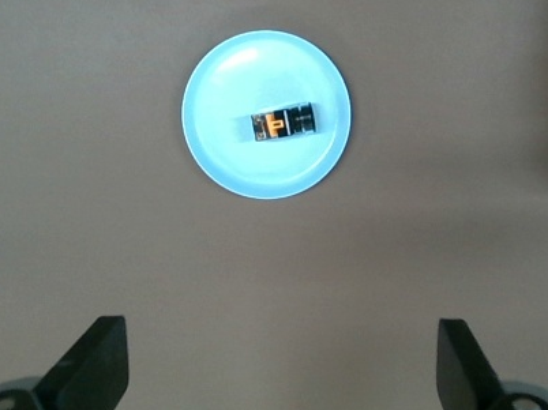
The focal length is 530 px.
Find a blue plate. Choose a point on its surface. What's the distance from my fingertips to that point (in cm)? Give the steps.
Where the fingertips would meet: at (282, 348), depth ≈ 16.4 cm
Blue plate: at (263, 71), depth ≈ 59.1 cm
Ahead = object depth - fingertip depth = 59.1 - 16.4 = 42.7 cm
Right of the fingertips ≈ -4.7 cm
Down from the fingertips ≈ -14.9 cm
Total distance = √(ahead² + right² + down²) = √(42.7² + (-4.7)² + (-14.9)²) = 45.5 cm
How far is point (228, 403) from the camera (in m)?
0.641
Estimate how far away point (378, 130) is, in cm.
60.4
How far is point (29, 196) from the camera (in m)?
0.606
